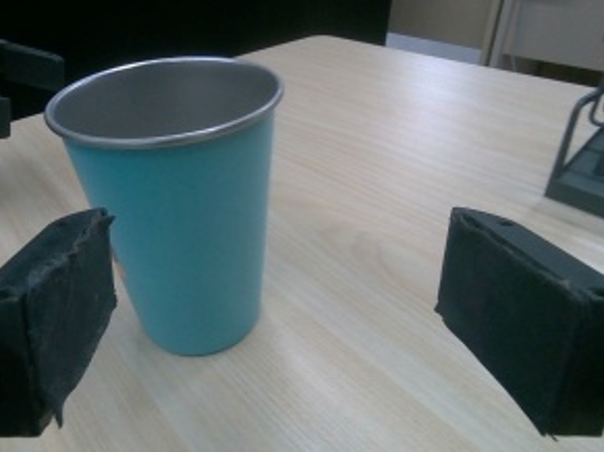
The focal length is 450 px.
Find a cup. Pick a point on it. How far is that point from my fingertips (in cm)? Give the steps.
Where the fingertips would meet: pixel (271, 229), depth ≈ 11.2 cm
Cup: pixel (160, 123), depth ≈ 20.3 cm
Ahead = object depth − fingertip depth = 20.3 − 11.2 = 9.1 cm
Right of the fingertips ≈ -4.2 cm
Down from the fingertips ≈ -4.2 cm
Total distance = √(ahead² + right² + down²) = √(9.1² + (-4.2)² + (-4.2)²) = 10.9 cm
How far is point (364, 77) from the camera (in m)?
0.491
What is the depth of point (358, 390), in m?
0.184
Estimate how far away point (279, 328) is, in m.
0.213
